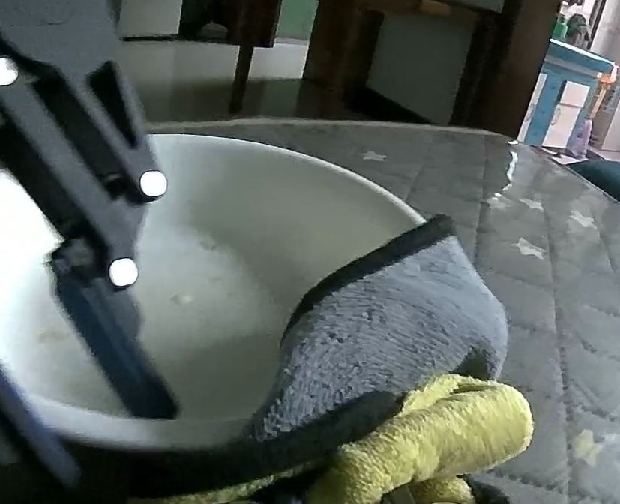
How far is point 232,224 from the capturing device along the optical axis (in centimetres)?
29.6

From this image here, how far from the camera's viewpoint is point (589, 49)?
344.5 centimetres

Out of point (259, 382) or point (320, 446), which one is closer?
point (320, 446)

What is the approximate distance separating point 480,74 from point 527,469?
8.144ft

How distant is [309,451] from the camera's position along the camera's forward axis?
122 millimetres

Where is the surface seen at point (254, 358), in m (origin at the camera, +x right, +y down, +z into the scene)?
(-0.023, 0.043, 0.228)

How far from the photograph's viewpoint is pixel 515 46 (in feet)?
7.512

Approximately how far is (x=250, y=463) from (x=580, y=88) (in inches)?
138.38

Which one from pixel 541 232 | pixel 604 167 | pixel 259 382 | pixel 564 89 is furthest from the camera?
pixel 564 89

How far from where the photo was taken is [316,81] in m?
3.328

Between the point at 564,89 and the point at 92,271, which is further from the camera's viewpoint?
the point at 564,89

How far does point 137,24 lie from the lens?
3762 mm

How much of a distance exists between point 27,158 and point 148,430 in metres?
0.082

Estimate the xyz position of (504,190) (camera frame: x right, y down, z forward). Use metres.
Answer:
(0.168, -0.058, 0.473)

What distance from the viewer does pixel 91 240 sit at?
163 mm

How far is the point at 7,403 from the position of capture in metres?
0.121

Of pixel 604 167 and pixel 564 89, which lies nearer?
pixel 604 167

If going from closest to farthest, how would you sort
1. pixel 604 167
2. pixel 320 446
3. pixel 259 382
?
pixel 320 446, pixel 259 382, pixel 604 167

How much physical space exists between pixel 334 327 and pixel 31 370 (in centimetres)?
12.6

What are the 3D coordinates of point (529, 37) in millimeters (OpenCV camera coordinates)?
(963, -1009, 2303)

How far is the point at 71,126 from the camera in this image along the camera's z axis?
160 mm

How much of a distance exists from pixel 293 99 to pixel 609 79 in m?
1.987

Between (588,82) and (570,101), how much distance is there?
18.3 centimetres
